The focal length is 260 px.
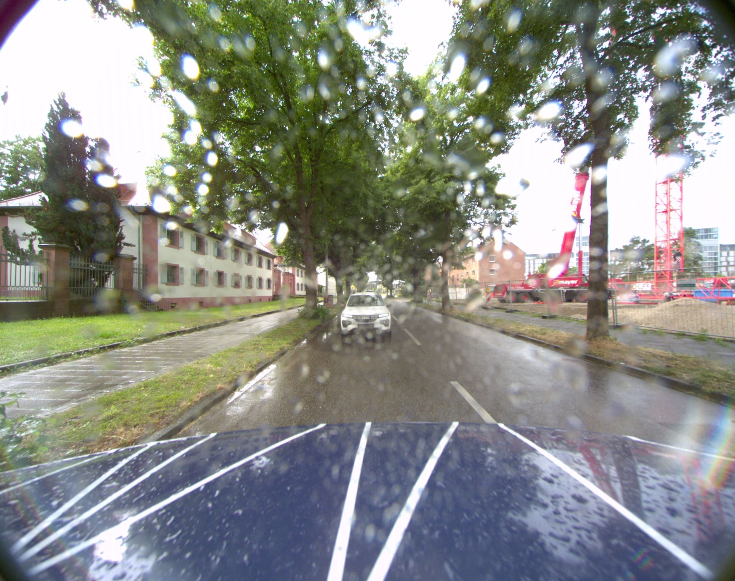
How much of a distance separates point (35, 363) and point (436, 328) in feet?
37.2

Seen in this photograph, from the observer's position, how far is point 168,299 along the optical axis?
19351mm

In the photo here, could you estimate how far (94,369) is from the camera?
17.4 feet

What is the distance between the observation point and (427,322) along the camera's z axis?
43.5 ft

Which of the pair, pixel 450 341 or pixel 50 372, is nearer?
pixel 50 372

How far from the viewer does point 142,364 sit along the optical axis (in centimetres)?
554

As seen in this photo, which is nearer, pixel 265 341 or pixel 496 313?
pixel 265 341

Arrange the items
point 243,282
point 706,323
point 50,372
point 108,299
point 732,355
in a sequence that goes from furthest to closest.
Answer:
point 243,282 → point 706,323 → point 108,299 → point 732,355 → point 50,372

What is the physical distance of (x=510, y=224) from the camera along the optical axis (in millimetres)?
17350

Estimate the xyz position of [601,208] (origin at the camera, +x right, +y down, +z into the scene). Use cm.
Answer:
(550, -201, 609)

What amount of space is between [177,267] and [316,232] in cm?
1517

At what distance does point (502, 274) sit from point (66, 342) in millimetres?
57623

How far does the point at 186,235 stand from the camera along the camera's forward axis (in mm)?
21464

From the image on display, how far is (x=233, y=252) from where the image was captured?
28699mm

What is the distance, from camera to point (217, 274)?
25527 millimetres

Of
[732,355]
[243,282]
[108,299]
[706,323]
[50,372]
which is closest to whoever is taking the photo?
[50,372]

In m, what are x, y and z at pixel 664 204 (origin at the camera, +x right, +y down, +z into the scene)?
(46.56, -13.90, 40.63)

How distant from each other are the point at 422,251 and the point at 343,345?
853 inches

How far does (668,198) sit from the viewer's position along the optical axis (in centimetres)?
3894

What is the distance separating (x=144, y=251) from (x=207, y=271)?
20.6ft

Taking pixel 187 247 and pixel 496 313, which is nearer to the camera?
pixel 496 313

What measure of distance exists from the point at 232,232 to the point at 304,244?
22.4 meters

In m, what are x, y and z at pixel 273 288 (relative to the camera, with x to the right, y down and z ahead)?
(-14.98, -0.69, 40.41)
